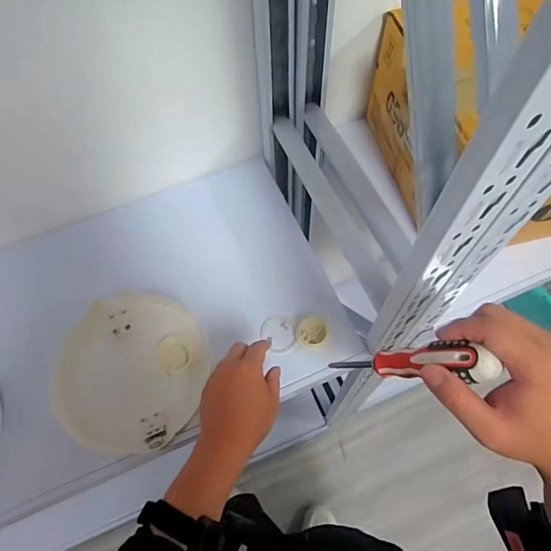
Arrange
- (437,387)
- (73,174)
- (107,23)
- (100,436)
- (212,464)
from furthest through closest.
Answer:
(73,174)
(107,23)
(100,436)
(212,464)
(437,387)

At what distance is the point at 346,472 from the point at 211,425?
1141 millimetres

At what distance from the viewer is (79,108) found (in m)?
0.69

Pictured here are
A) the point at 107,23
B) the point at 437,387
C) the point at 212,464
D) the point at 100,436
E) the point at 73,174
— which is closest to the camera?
the point at 437,387

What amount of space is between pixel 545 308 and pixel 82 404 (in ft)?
4.25

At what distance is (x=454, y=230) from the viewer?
339 mm

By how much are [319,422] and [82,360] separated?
3.388ft

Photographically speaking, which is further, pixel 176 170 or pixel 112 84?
pixel 176 170

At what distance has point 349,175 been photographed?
25.90 inches

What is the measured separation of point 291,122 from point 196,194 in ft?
0.70

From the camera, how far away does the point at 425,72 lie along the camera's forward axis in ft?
1.02

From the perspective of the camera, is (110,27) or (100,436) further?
(110,27)

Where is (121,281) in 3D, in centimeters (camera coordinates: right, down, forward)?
(-26.7, 1.1, 75.4)

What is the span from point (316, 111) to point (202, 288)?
1.159 feet

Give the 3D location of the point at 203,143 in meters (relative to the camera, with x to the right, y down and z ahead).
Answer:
(-0.128, -0.236, 0.780)

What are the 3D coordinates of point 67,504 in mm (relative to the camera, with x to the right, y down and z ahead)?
(-775, 852, 1621)

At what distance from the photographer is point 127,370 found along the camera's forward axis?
0.62m

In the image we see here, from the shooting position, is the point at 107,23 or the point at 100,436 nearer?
the point at 100,436

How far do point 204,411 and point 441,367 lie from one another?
0.28 m

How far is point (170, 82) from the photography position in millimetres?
717

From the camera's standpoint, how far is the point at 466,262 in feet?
1.40

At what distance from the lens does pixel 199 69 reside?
28.14 inches

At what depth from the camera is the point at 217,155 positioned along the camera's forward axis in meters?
0.79
